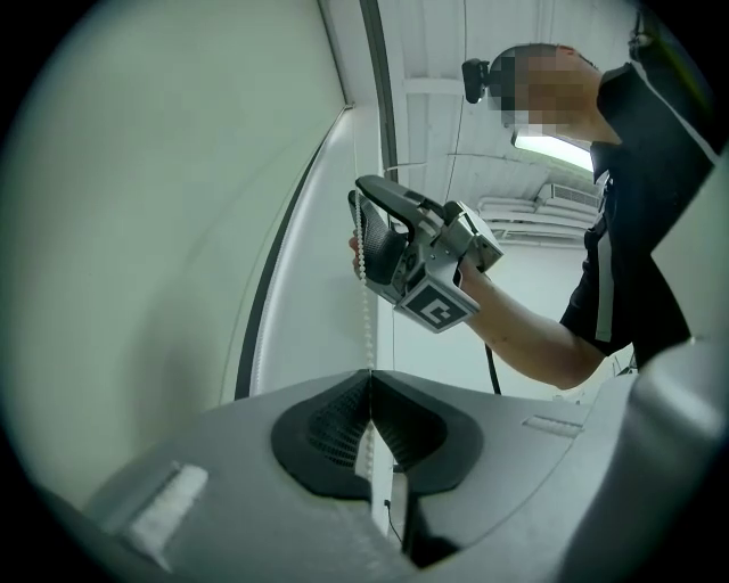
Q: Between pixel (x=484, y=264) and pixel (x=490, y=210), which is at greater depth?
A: Pixel (x=490, y=210) lies farther out.
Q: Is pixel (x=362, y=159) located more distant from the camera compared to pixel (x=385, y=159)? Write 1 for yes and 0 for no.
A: 0
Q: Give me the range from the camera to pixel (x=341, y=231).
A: It's roughly 1.2 ft from the lens.
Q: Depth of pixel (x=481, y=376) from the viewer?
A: It's roughly 4.4 ft from the lens.
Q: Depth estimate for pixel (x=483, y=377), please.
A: The camera is 4.4 ft from pixel (x=483, y=377).
